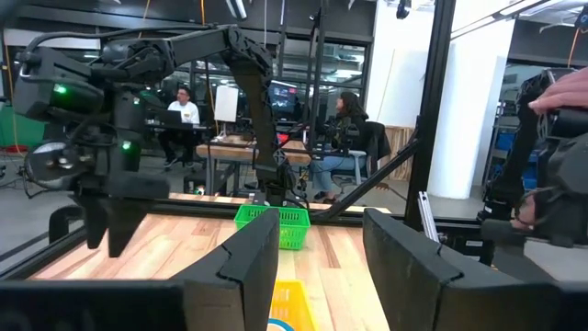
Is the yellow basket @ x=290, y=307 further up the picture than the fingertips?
No.
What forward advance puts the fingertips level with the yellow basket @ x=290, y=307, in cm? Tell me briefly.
The axial distance from the jaws to the yellow basket @ x=290, y=307 is 20.6 centimeters.
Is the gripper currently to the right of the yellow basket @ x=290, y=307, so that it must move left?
yes
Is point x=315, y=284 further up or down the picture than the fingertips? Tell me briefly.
Point x=315, y=284 is further down in the picture.
